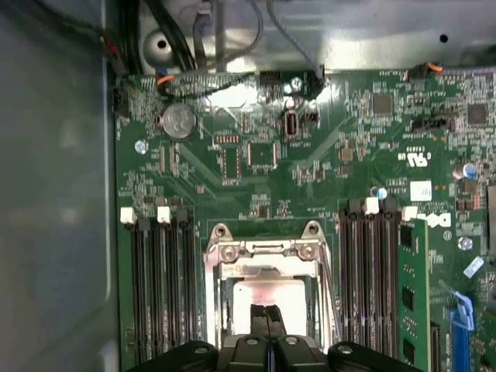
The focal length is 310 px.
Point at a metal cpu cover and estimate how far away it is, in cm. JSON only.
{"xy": [284, 273], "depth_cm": 17.8}
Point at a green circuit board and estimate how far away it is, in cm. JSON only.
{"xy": [271, 153], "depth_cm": 18.5}
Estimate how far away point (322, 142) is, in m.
0.185
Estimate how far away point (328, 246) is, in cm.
18.4
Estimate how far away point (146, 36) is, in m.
0.202
